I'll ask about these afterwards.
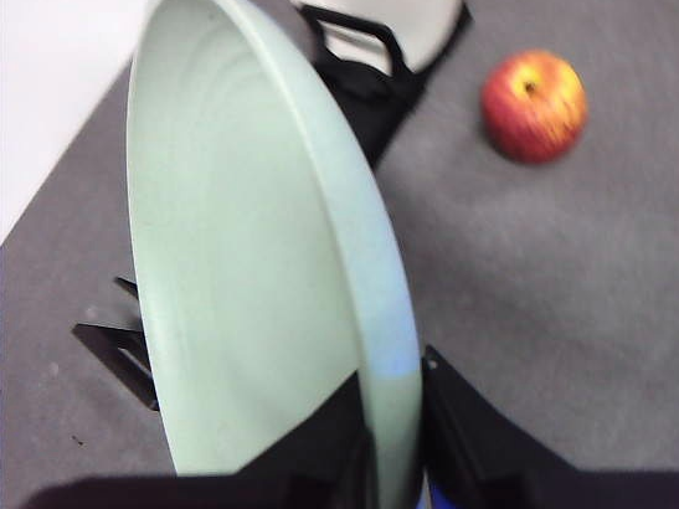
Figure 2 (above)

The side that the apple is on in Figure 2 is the right.
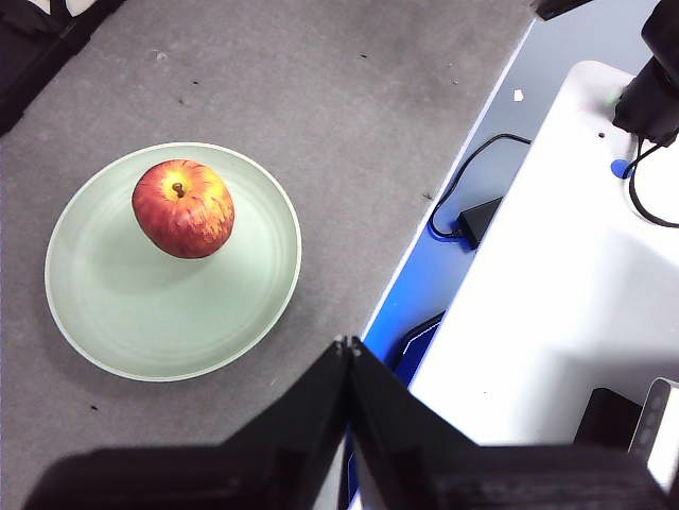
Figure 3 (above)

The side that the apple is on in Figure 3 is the left.
